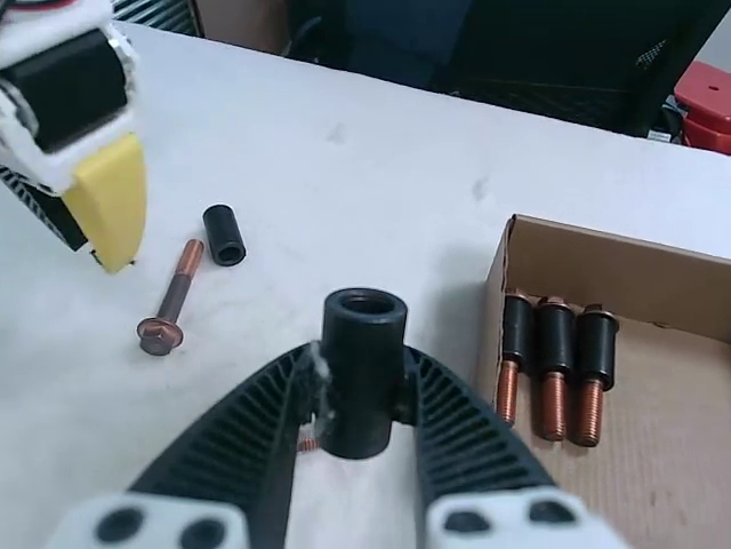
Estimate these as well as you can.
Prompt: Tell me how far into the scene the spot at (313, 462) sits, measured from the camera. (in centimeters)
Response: 21.6 centimeters.

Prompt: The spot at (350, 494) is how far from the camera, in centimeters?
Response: 20.8 centimeters.

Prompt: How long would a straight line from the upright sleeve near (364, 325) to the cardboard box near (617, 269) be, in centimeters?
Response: 18.9 centimeters.

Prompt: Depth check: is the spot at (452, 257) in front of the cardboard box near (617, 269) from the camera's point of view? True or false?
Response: False.

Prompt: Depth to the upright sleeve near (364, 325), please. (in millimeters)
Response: 118 millimeters.

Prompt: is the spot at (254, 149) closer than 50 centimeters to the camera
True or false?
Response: True.

